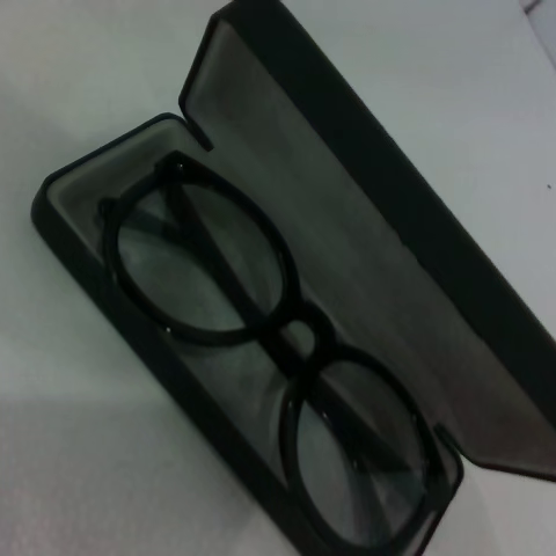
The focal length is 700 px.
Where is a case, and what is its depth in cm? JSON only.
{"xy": [368, 220], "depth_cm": 18.0}
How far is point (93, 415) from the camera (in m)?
0.196
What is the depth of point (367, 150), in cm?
17.2
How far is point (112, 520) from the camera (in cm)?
18.7
